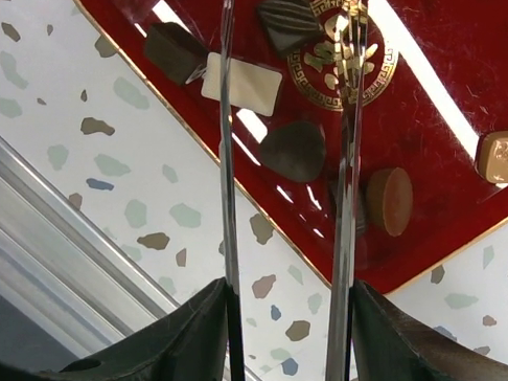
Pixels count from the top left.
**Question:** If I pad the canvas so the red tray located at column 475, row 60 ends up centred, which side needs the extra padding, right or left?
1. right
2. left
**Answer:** 1.

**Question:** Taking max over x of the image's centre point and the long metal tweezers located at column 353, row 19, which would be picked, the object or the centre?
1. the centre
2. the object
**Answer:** 2.

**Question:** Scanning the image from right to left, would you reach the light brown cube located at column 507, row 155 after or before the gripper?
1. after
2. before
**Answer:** 2.

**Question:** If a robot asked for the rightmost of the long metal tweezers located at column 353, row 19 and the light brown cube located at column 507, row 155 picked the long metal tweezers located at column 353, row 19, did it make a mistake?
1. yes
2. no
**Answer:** 1.

